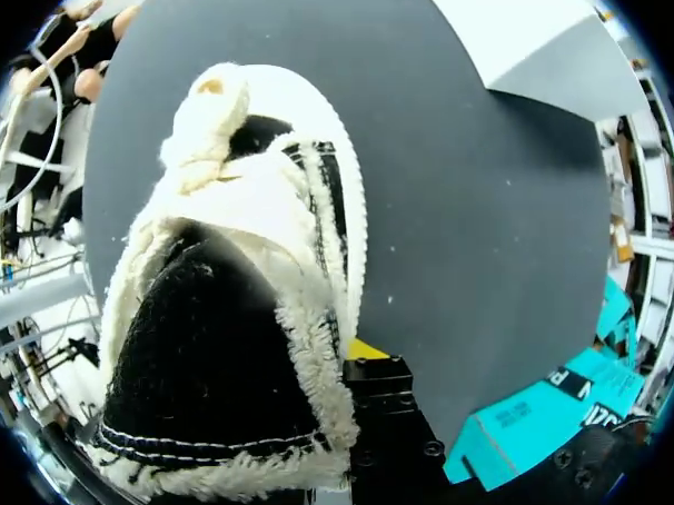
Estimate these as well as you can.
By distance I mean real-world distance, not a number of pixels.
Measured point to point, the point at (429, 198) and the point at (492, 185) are 0.058 m apart.
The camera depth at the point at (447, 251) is 0.149 m.
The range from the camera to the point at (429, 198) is 0.144 m.
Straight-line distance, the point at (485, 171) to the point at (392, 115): 0.081 m.
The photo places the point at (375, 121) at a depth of 0.135 m.
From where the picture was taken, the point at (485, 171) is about 0.143 m away.
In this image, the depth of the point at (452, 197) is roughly 0.145 m.
